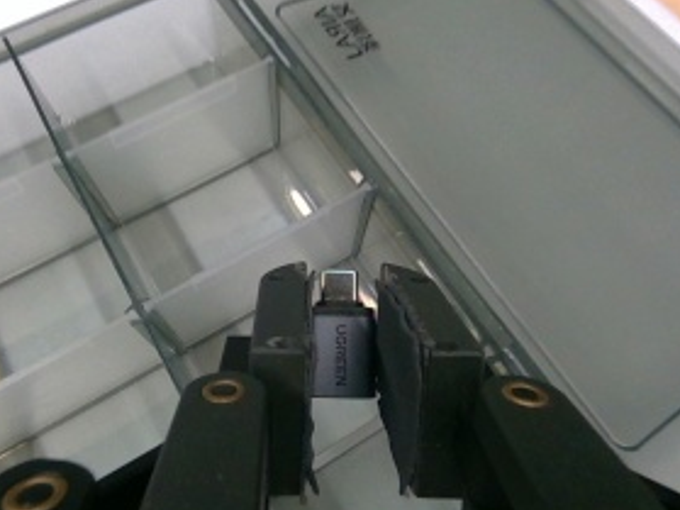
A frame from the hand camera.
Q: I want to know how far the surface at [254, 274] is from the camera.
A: 13.6 cm
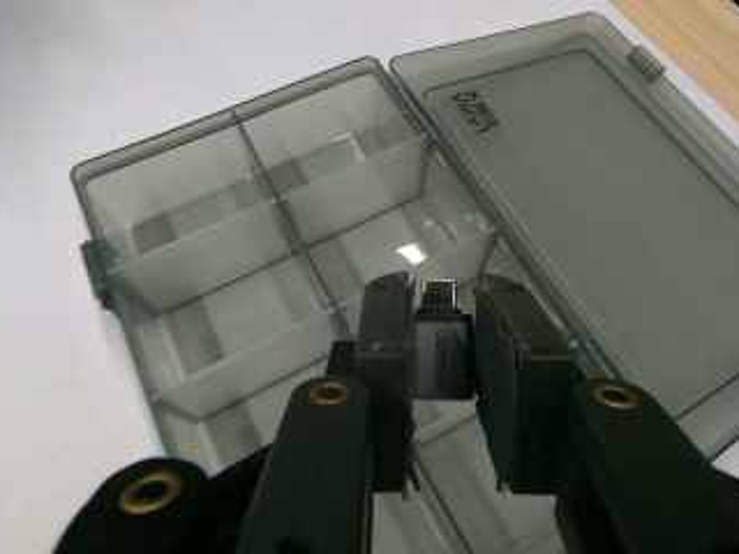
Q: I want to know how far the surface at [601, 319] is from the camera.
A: 20.0 cm
